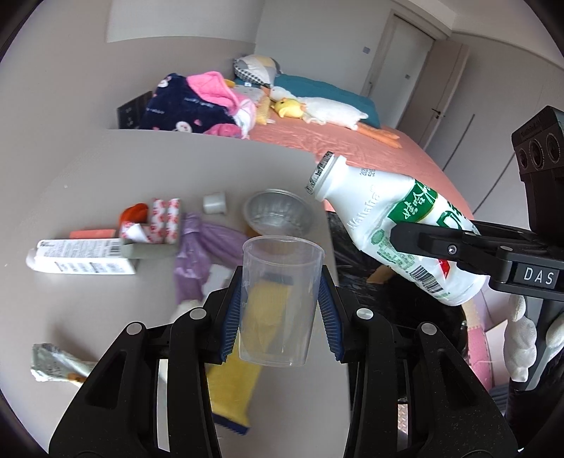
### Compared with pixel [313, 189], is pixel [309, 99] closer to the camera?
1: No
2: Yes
1

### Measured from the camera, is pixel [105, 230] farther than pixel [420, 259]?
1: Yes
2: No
1

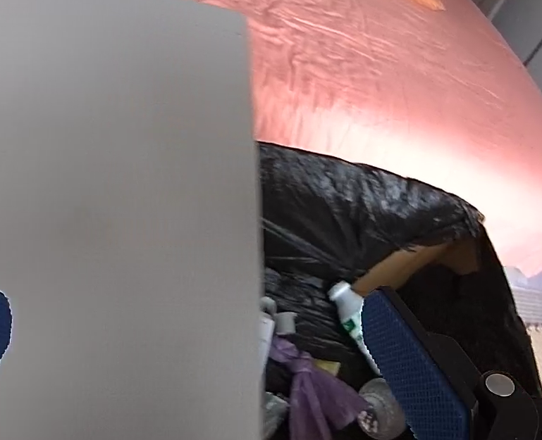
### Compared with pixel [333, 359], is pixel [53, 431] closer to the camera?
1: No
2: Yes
2

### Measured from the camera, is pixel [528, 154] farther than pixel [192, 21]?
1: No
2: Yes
2

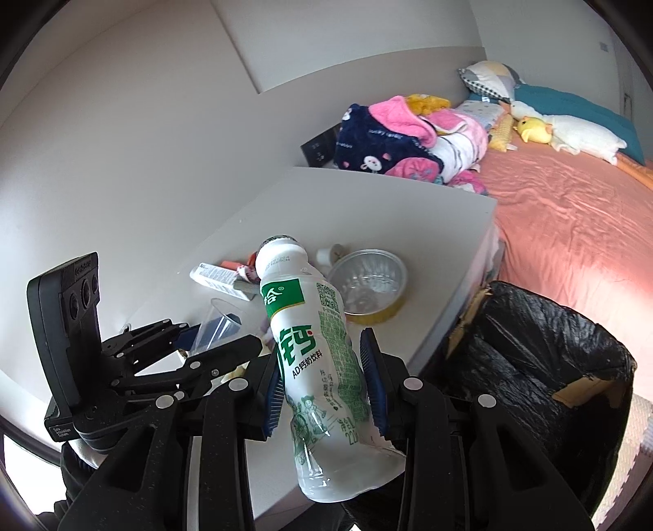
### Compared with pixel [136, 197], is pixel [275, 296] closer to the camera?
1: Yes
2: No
1

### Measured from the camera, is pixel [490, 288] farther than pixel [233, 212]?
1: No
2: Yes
1

